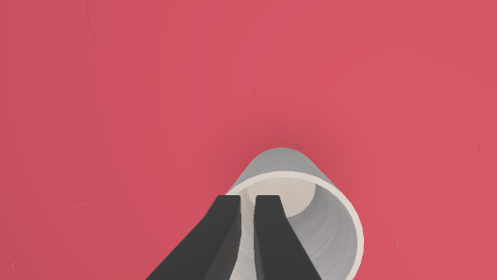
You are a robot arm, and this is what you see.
Q1. The point at (29, 234) to the cup located at (307, 216), how far? Answer in a sentence.
A1. It's about 7.9 in.

Q2. What's the depth to the cup located at (307, 216)? Tell me briefly.
A2. Around 10.0 in.

Q3. Estimate, in the real 3D scene, the distance from the point at (355, 168) to the point at (12, 21). Tell me briefly.
A3. 9.4 in or so.

Q4. I want to know how far the point at (29, 234) is from the camera. Tell me briefly.
A4. Roughly 11.2 in.

Q5. The point at (12, 21) is less than 7 in from camera, true? Write 1 for yes and 0 for no.
A5. 0

Q6. Let me check the distance from the point at (179, 109) to the point at (91, 146). Tell me briefly.
A6. Close to 2.6 in.

Q7. What depth does the camera see the point at (179, 109) at? Answer in a sentence.
A7. I'd estimate 10.1 in.

Q8. Depth estimate for the point at (38, 238), please. Answer in a sentence.
A8. The camera is 11.2 in from the point at (38, 238).

